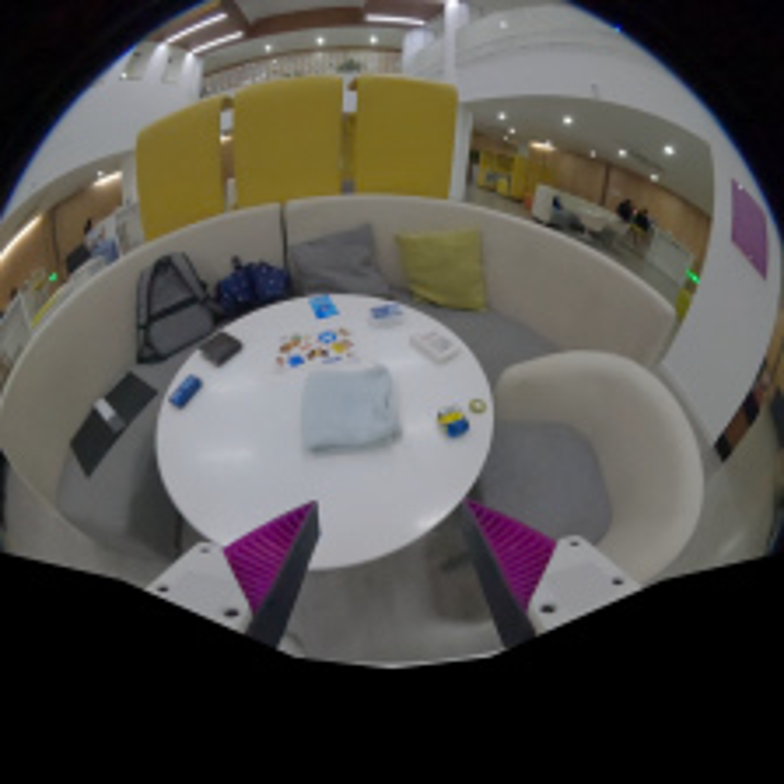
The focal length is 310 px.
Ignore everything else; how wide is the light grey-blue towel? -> 18.9 centimetres wide.
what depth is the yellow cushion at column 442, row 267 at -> Around 134.7 centimetres.
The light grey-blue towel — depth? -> Roughly 62.2 centimetres from the viewpoint.
